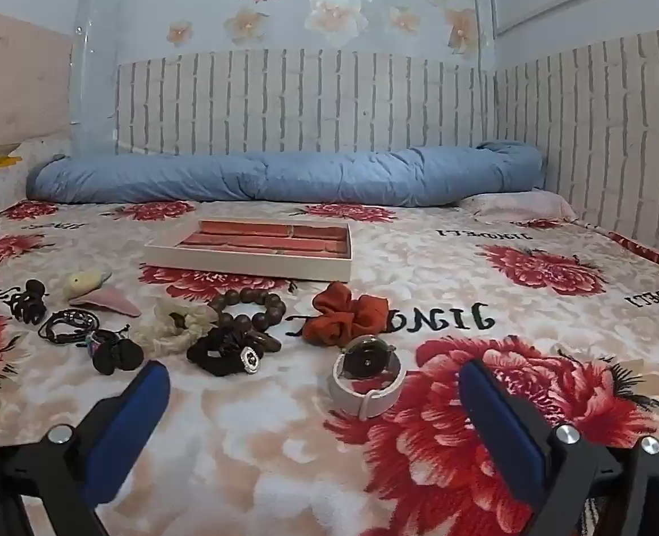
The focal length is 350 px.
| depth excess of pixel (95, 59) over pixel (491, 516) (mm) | 1054 |
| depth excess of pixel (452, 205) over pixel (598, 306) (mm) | 733 |
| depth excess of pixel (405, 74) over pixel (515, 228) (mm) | 471 |
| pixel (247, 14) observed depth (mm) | 1234 |
